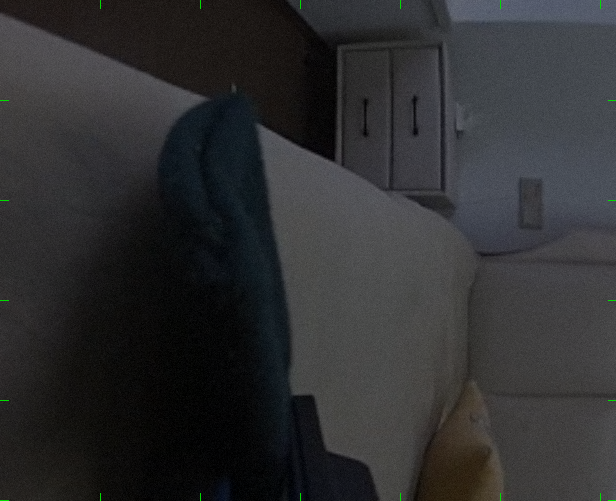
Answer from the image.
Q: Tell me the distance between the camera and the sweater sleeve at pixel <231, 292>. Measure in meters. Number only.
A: 0.098
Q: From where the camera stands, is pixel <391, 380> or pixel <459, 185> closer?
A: pixel <391, 380>
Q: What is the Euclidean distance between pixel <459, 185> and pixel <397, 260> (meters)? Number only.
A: 1.591
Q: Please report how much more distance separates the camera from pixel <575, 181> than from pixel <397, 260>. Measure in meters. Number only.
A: 1.383
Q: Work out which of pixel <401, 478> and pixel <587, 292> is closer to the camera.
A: pixel <401, 478>
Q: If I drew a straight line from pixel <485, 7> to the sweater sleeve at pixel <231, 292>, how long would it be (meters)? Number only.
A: 1.777
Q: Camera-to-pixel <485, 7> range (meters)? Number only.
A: 1.589
